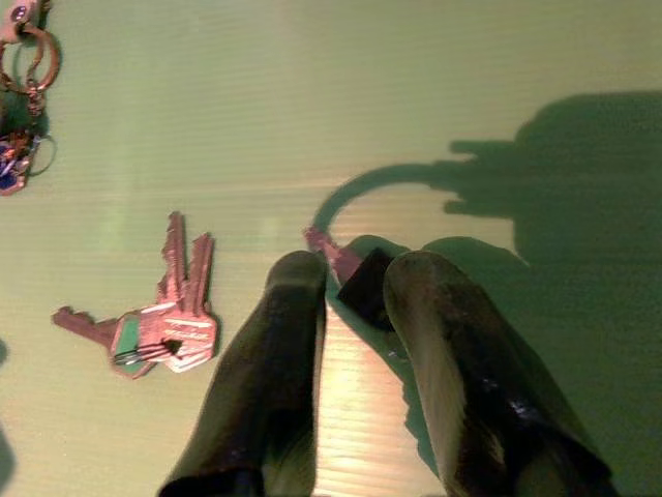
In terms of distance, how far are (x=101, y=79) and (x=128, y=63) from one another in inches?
0.55

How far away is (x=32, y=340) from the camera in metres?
0.165

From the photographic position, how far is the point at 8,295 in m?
0.170

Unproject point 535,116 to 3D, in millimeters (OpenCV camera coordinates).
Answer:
(59, -38, 121)

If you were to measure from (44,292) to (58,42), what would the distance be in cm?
10.7

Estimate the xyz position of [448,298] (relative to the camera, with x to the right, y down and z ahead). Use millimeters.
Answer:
(21, 9, 77)

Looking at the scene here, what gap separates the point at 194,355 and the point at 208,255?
0.114 ft

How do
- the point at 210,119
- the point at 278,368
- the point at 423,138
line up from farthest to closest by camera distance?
the point at 210,119, the point at 423,138, the point at 278,368

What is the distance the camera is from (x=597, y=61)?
0.118m

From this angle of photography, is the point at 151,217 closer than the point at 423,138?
No

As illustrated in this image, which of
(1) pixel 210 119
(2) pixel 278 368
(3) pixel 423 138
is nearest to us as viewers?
(2) pixel 278 368

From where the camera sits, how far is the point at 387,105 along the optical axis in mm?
134

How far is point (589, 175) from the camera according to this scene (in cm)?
11.5

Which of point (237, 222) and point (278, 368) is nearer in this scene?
point (278, 368)

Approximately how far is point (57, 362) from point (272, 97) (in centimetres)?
13.0

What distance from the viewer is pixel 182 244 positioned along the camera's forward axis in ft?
0.490

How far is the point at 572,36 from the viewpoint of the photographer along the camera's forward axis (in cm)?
12.0

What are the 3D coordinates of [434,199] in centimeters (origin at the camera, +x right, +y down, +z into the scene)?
(3.1, -1.5, 12.7)

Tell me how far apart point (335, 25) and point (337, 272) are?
3.34 inches

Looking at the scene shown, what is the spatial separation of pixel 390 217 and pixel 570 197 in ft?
0.166

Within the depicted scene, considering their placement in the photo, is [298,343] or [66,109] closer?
[298,343]

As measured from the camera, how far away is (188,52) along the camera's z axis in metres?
0.158

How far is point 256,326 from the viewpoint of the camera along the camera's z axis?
0.238 feet
